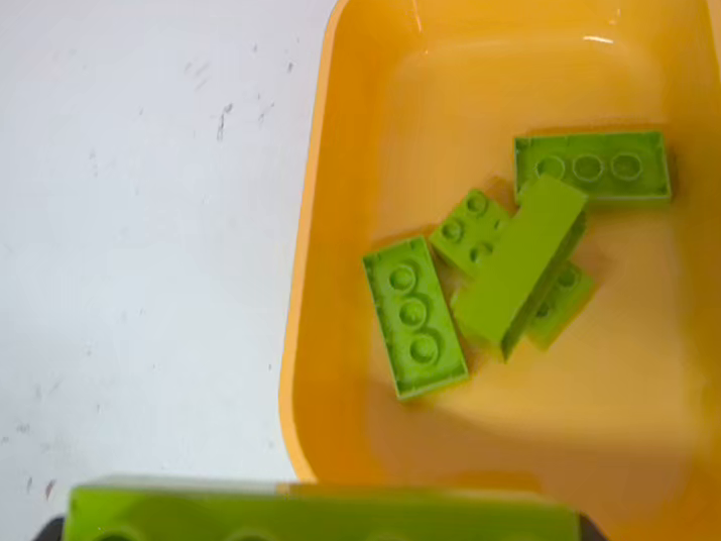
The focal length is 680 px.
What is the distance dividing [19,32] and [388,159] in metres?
0.303

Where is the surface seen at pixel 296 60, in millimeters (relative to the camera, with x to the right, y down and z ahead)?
(-40, -118, 390)

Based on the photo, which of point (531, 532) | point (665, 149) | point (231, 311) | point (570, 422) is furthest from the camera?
point (231, 311)

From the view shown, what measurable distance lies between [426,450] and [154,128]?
9.23 inches

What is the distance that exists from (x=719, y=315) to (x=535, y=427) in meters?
0.081

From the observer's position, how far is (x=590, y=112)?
0.333 m

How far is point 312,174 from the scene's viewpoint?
0.286m

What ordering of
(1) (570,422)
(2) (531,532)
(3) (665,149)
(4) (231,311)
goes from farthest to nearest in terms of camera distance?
(4) (231,311), (3) (665,149), (1) (570,422), (2) (531,532)

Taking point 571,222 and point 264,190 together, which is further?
point 264,190

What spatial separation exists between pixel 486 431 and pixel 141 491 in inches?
9.54

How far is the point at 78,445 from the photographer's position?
0.344 metres

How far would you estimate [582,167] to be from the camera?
1.042 feet

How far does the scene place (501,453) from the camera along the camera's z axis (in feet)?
0.978

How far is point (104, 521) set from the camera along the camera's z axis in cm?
7.4

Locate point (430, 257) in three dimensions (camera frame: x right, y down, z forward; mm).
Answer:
(30, -7, 316)

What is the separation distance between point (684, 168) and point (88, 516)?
29.1cm

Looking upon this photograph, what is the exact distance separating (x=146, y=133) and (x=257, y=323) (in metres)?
0.141

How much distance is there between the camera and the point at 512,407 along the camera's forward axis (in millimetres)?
302

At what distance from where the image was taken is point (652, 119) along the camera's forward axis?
1.065ft

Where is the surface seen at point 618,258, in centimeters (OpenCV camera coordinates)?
(11.1, -0.7, 31.1)

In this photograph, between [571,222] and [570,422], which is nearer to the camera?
[571,222]

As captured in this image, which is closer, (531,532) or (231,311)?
(531,532)

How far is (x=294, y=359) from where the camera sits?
0.262m
